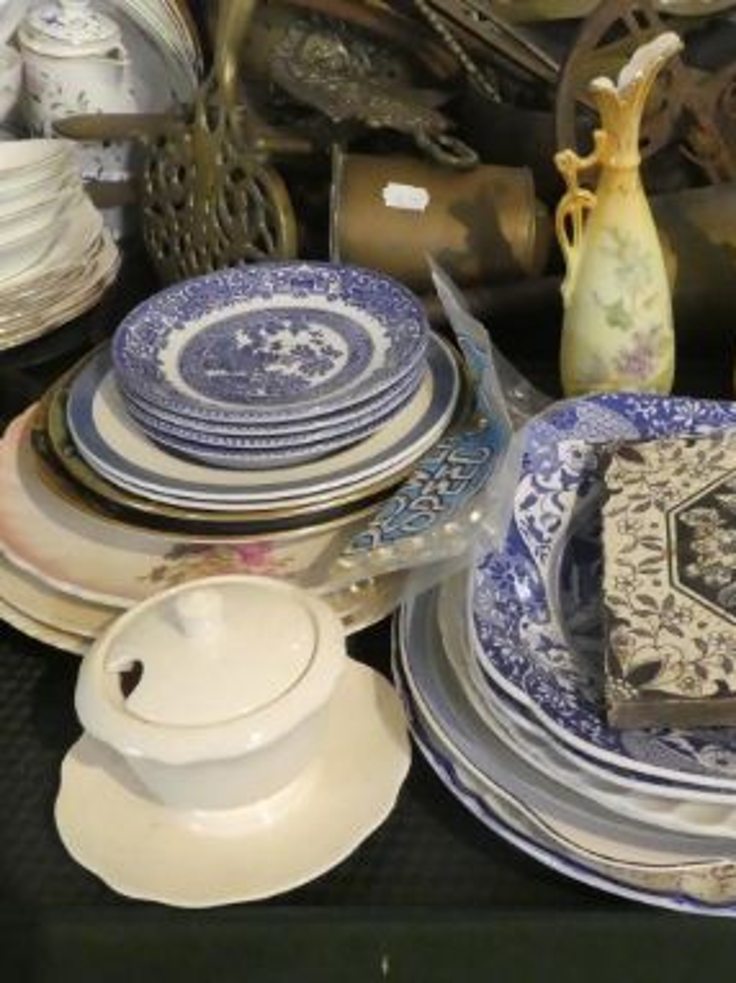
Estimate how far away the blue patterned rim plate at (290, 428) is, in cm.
74.6
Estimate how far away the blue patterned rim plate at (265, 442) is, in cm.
74.6
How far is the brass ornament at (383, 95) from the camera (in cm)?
98.4
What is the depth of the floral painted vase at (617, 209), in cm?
79.2
